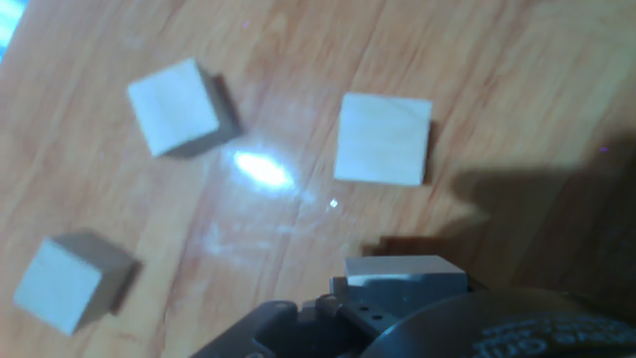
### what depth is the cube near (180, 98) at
307 millimetres

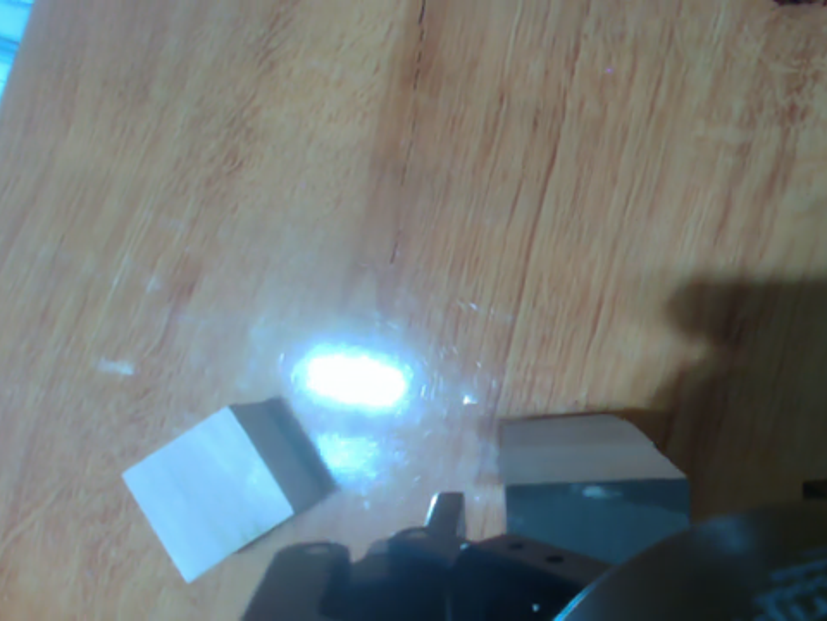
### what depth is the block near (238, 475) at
304 millimetres

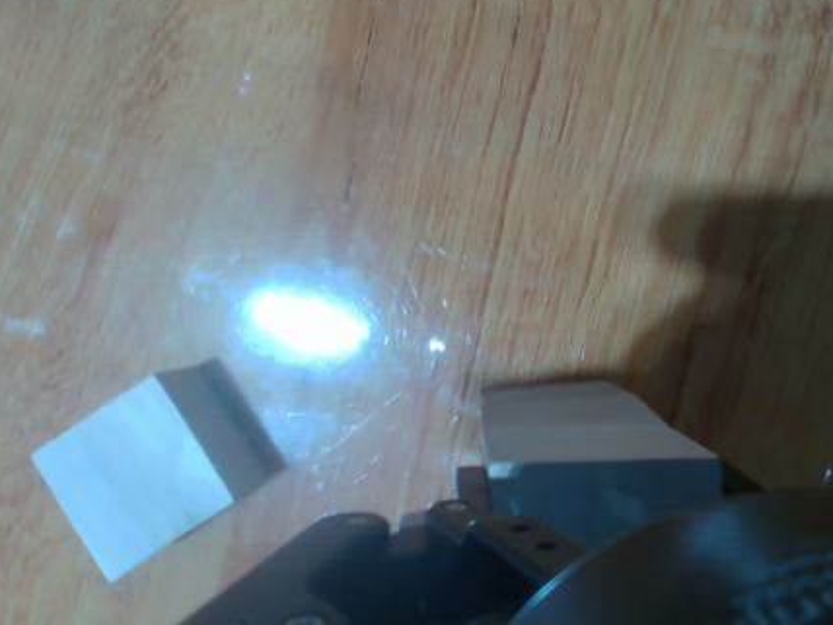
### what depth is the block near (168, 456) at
291 millimetres

